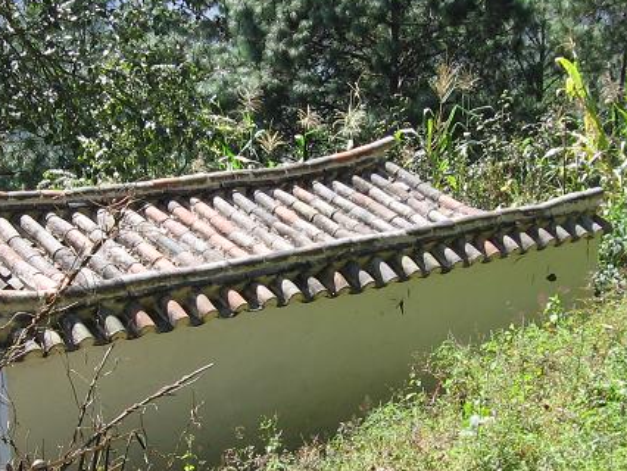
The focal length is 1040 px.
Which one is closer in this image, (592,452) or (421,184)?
(592,452)

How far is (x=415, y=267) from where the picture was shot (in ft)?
27.7

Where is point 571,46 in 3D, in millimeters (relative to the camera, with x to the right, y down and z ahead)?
(3041, -2238, 12665)

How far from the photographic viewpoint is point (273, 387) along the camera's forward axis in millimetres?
7956

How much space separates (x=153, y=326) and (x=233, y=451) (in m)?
1.10

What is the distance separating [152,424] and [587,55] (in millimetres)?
14825

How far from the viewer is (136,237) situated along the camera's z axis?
8126 mm

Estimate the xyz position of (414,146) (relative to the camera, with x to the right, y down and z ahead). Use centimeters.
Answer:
(170, -151, 1793)

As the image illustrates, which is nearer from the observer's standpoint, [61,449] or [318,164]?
[61,449]

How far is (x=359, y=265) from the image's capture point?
824 cm

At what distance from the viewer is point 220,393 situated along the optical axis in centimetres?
767

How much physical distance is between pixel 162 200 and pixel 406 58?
42.1 ft

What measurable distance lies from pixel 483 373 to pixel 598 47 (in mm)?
13357

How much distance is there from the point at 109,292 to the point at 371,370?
99.6 inches

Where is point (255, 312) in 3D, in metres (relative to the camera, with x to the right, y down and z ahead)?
(-0.44, 0.59, 7.83)

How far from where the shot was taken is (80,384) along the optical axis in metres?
6.94

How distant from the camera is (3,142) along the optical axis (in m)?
17.4

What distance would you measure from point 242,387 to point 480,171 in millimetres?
5628

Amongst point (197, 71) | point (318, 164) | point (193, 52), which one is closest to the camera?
point (318, 164)

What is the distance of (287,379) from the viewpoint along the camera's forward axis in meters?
8.04

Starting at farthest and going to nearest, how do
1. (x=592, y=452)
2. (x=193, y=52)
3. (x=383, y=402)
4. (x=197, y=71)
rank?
(x=193, y=52), (x=197, y=71), (x=383, y=402), (x=592, y=452)

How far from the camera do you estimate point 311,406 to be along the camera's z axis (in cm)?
816

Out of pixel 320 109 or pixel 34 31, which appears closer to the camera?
pixel 34 31
